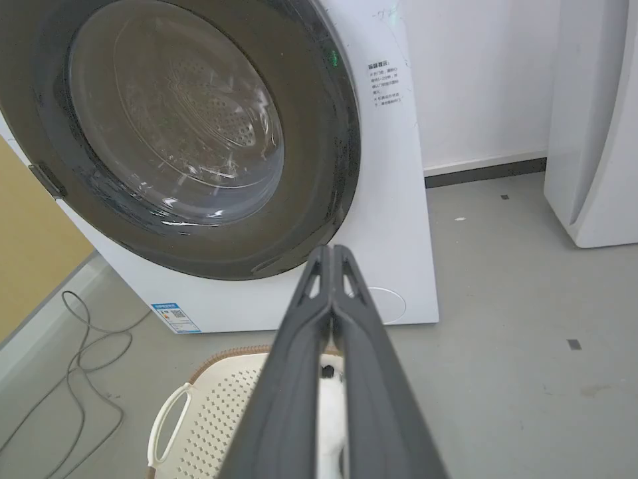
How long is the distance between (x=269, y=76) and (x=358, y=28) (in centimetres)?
10.2

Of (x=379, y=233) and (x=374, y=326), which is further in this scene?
(x=379, y=233)

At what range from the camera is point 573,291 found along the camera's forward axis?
0.610 m

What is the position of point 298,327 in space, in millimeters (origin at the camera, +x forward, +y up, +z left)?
(78, -21, 5)

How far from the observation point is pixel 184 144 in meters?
0.500

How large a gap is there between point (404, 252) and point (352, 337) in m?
0.451

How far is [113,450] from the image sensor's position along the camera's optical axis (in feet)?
2.103

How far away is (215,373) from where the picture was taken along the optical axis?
1.792 feet

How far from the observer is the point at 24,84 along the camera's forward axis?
0.403 meters

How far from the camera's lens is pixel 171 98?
454mm

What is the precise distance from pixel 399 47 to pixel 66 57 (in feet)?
1.340

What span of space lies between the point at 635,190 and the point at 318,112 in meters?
0.598

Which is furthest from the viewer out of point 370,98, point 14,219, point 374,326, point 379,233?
point 14,219

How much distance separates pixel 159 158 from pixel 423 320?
542 millimetres

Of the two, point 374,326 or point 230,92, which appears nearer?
point 374,326

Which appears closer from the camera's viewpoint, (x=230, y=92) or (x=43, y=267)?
(x=230, y=92)

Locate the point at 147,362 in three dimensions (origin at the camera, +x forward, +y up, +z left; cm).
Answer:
(79.7, -30.0, 41.9)

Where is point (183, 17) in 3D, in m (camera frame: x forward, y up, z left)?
(0.359, 0.249, 0.153)

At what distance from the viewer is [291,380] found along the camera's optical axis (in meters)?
0.065

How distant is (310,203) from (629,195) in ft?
1.922

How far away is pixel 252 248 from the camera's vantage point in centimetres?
49.8

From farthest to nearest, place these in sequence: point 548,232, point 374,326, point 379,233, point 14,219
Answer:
point 14,219 → point 548,232 → point 379,233 → point 374,326

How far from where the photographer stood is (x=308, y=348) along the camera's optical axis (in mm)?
73
